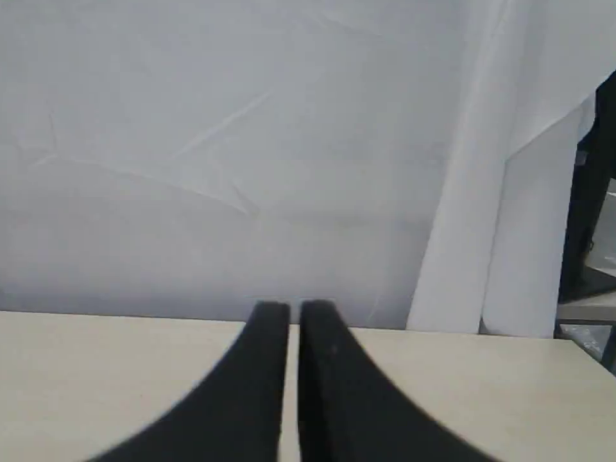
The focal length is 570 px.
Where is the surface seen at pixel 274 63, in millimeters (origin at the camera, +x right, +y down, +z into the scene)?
(-38, -194, 660)

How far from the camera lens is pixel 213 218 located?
705 mm

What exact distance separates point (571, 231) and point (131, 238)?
0.617 metres

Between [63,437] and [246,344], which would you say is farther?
[63,437]

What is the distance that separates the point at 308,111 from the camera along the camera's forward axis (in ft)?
2.237

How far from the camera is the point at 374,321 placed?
77.8 centimetres

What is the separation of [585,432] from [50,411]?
49.4 cm

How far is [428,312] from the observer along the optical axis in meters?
0.756

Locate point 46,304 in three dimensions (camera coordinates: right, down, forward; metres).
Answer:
(-0.325, 0.091, 0.706)

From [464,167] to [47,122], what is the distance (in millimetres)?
489

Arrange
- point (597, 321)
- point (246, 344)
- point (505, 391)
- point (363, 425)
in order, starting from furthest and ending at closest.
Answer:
point (597, 321)
point (505, 391)
point (246, 344)
point (363, 425)

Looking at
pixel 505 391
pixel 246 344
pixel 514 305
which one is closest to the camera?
pixel 246 344

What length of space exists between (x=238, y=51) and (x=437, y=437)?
63.1cm

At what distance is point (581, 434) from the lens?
56.6 cm

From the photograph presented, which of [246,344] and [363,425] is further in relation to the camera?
[246,344]

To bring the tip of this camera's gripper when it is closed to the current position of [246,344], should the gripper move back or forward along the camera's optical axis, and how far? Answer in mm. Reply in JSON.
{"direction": "back", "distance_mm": 27}

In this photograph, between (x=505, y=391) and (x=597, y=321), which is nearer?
(x=505, y=391)

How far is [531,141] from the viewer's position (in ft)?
2.236

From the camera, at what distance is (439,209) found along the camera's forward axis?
0.729 m

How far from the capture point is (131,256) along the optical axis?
70.4 centimetres

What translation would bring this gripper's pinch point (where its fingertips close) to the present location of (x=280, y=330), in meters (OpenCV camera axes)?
(-0.002, -0.006, -0.020)

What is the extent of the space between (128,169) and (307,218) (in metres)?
0.225

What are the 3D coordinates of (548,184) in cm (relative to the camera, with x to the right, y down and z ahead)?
(28.5, -5.6, 69.6)

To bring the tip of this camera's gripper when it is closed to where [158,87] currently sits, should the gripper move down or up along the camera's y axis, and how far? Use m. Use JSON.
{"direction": "up", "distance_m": 0.188}

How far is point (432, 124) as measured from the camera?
2.315 ft

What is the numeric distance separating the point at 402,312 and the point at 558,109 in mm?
315

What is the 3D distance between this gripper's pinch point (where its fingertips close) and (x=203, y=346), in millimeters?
540
